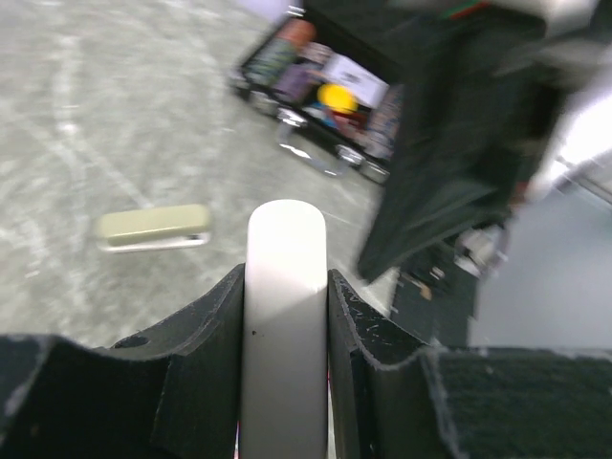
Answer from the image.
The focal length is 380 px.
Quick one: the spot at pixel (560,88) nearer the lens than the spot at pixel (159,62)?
yes
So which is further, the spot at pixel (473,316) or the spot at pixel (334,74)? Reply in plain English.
That's the spot at pixel (334,74).
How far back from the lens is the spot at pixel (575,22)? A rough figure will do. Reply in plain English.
126 mm from the camera.
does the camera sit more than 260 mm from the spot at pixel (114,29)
yes
